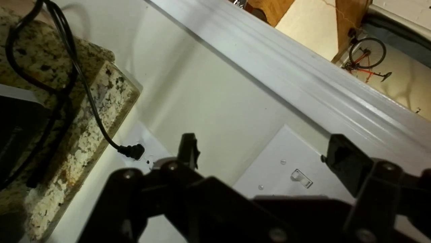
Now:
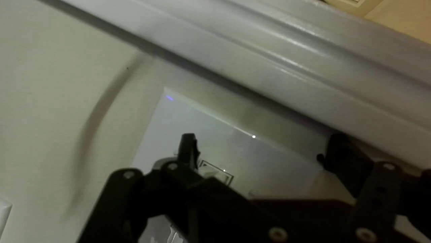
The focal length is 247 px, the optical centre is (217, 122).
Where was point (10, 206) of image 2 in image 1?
hidden
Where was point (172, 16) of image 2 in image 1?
[299, 88]
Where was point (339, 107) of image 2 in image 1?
[387, 159]
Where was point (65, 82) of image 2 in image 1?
[229, 107]
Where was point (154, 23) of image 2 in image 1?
[288, 90]
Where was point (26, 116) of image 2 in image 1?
[203, 120]
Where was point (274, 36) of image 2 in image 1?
[356, 112]
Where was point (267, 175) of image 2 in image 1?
[334, 187]
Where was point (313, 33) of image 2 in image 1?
[380, 115]
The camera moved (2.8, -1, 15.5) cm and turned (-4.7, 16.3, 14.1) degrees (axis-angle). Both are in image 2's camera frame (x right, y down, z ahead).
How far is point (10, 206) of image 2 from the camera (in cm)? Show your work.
In image 1: hidden, so can't triangulate
Depth by eye ~ 21.3 cm
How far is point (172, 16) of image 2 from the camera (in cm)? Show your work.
In image 1: (299, 88)
Lens distortion: small
Corrected for the turn = (299, 88) rotated by (4.7, -16.3, -14.1) degrees = (215, 59)
Parallax in x = 215 - 172 = 43 px
Pixels from centre = 215 - 217 = -2 px
Depth = (focal length * move right - pixels from centre * move ahead) / parallax = (247 * 2.8 - (-2) * 15.5) / 43 = (691.6 - (-31)) / 43 = 722.6 / 43 = 16.8 cm
